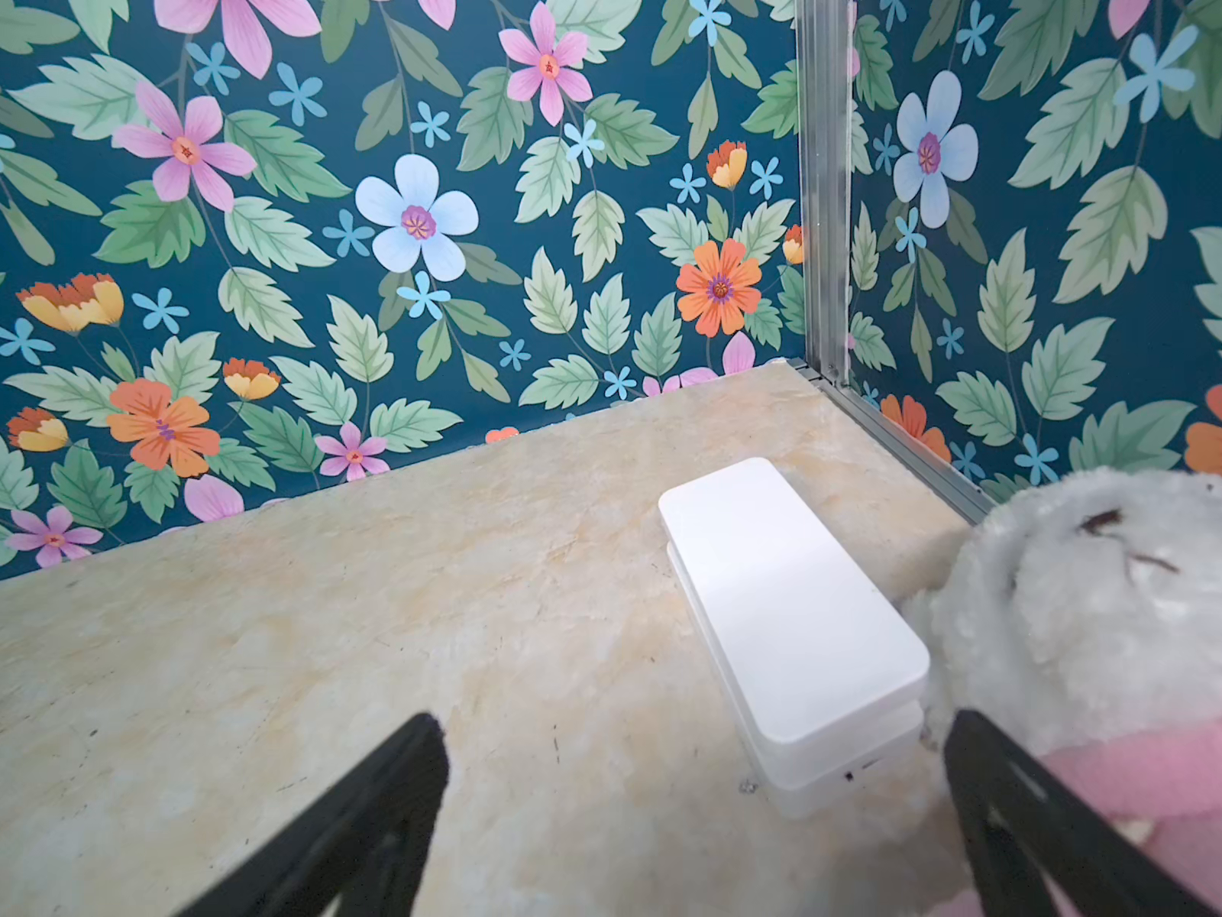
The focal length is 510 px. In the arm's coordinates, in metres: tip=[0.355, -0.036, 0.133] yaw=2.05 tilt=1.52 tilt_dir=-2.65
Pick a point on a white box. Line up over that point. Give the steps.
White box: at (819, 654)
Spot straight below the gripper: below the image
Offset right in the image: about 0.039 m
Offset up in the image: about 0.075 m
Image right, in the arm's axes = (cos(yaw), sin(yaw)) = (cos(2.05), sin(2.05)) = (-0.461, 0.887)
Image up, in the arm's axes = (-sin(yaw), cos(yaw)) = (-0.887, -0.461)
Move = offset right * image right + offset up * image up = 0.039 * (-0.461, 0.887) + 0.075 * (-0.887, -0.461) = (-0.085, 0.000) m
Target = tip + move = (0.355, -0.036) + (-0.085, 0.000) = (0.270, -0.036) m
Distance to move = sqrt((-0.085)^2 + 0.000^2) = 0.085 m
Lined up to begin with (within 0.02 m)? 0.085 >= 0.02, so no
